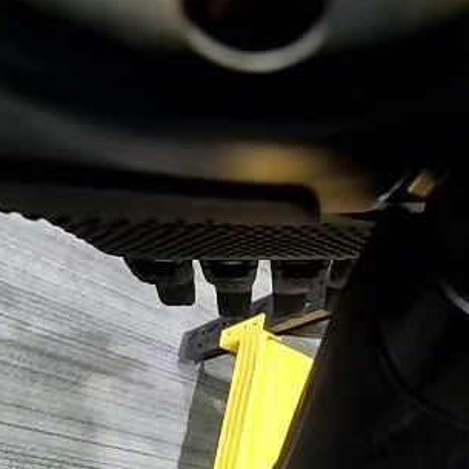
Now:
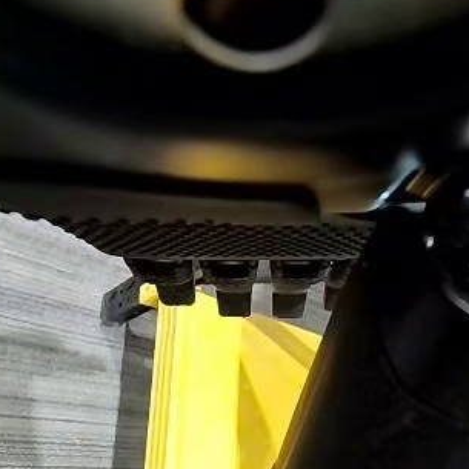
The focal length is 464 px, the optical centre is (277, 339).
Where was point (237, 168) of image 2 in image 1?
on the gripper
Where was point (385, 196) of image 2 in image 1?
on the gripper
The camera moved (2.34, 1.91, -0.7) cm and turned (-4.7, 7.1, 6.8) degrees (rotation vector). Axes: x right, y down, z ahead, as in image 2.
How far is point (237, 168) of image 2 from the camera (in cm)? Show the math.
In image 1: it moves with the camera, so can't triangulate
Depth by eye ≈ 5.5 cm
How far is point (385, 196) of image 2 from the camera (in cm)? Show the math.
In image 1: it moves with the camera, so can't triangulate
Depth by eye ≈ 5.9 cm
